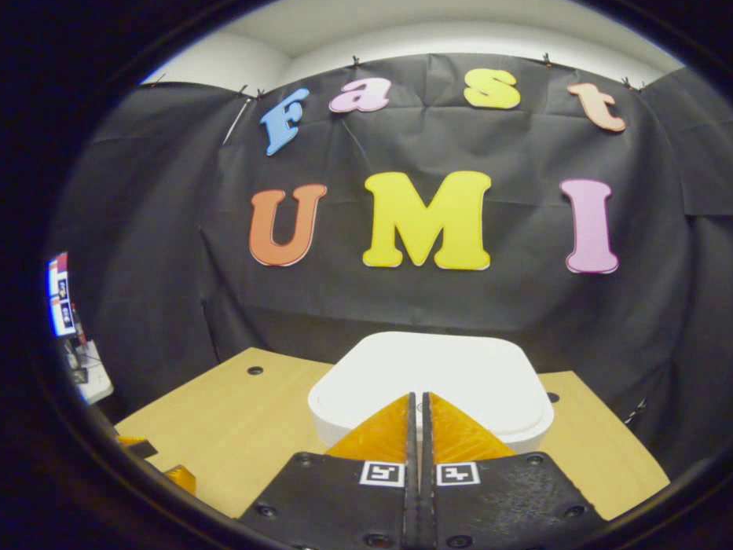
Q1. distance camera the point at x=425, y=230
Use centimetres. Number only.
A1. 64.8

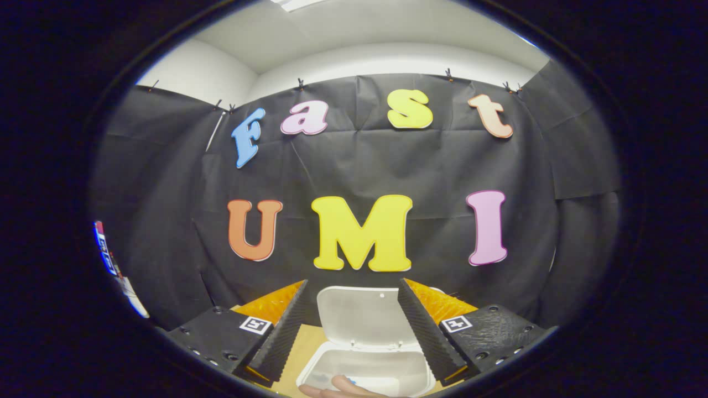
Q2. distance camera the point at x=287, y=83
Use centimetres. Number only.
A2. 86.5

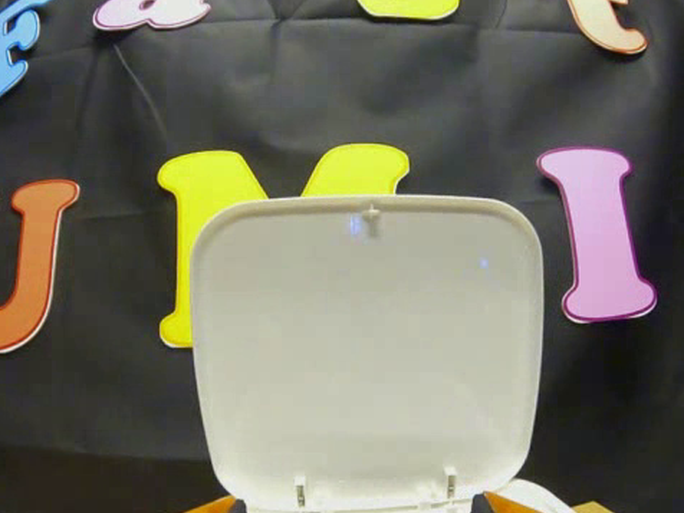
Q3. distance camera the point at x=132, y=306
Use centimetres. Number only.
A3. 55.4

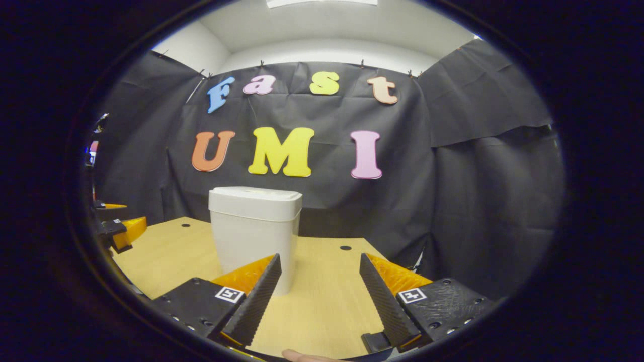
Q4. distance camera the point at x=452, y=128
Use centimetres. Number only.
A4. 61.1

